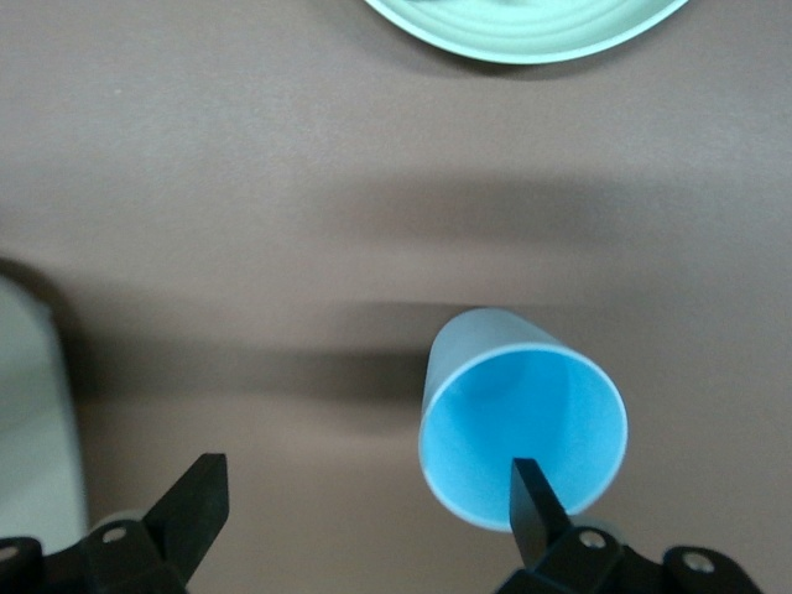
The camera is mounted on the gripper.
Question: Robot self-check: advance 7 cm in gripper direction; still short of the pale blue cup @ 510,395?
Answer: yes

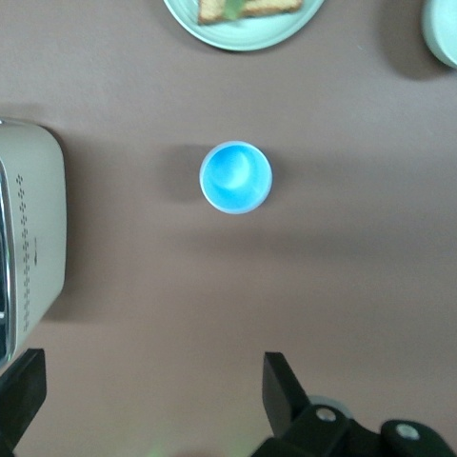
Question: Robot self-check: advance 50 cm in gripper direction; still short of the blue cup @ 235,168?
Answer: no

